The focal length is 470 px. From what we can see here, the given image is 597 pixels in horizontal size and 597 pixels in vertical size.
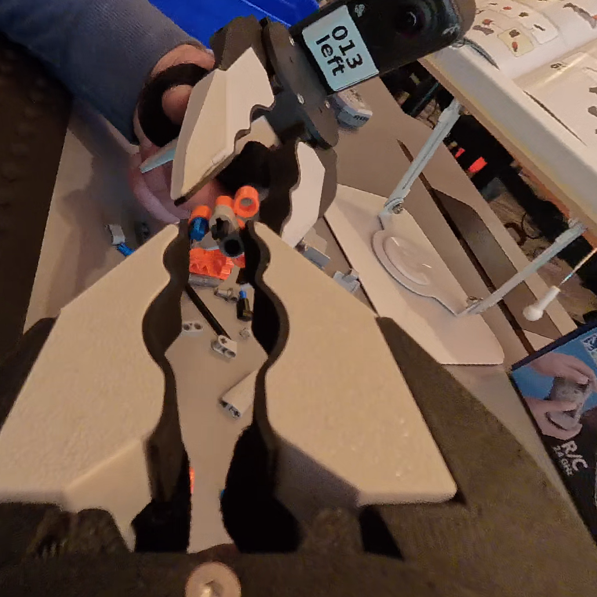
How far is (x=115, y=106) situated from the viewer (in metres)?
0.302

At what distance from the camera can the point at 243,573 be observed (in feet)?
0.174

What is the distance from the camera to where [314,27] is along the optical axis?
0.248 m

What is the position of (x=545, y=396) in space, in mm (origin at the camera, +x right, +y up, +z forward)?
(204, -81, 460)

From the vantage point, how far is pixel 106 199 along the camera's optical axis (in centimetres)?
30.2

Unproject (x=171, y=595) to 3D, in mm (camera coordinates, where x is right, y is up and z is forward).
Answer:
(-14, -31, 50)

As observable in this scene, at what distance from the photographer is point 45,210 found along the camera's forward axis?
24.5 centimetres

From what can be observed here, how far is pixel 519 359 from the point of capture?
1.747 feet

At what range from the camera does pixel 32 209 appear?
0.768ft

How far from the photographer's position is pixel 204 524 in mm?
218

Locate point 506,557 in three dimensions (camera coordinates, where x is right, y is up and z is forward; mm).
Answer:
(23, -31, 64)

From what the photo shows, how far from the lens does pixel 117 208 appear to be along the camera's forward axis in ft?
0.992
